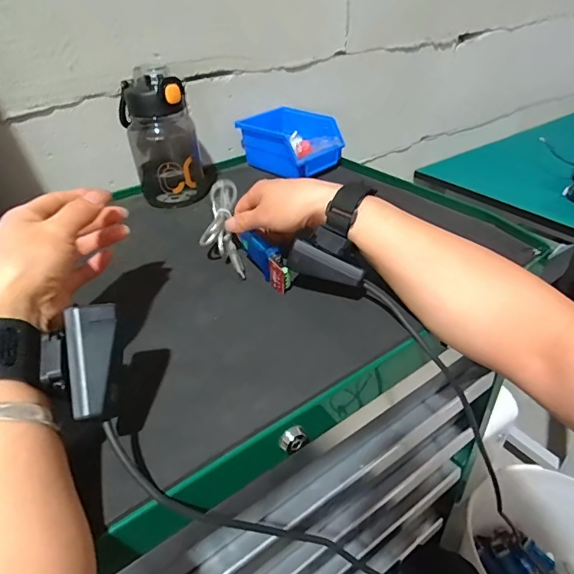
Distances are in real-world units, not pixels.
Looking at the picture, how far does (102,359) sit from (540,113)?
1.51m

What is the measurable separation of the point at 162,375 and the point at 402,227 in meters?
0.23

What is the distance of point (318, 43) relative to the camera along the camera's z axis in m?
0.77

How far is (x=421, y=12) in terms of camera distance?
103.6 cm

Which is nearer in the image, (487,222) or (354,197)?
(354,197)

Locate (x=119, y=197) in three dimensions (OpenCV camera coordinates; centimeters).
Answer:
(-24.4, -13.0, 61.8)

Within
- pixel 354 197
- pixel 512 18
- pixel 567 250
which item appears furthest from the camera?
pixel 512 18

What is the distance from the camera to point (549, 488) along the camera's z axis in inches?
32.66

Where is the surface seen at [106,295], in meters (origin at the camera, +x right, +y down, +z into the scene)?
(-0.188, 0.009, 0.441)

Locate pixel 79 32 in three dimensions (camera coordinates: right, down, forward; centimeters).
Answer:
(-25.7, -31.6, 52.5)

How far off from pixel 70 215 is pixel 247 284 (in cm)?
18.4

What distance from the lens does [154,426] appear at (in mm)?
292

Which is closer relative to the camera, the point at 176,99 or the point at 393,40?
the point at 176,99

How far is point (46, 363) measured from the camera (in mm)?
249

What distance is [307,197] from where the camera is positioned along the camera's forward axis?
0.39 m

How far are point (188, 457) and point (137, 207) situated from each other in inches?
16.99

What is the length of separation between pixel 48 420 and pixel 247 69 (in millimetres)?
611

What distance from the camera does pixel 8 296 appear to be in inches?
9.78

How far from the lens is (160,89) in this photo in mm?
508

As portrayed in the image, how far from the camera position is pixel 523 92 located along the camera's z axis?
130.1 cm

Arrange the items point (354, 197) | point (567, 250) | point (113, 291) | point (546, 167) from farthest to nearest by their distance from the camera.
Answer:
point (546, 167), point (567, 250), point (113, 291), point (354, 197)

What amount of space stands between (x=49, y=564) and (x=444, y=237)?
342 millimetres

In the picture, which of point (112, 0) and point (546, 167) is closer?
point (112, 0)
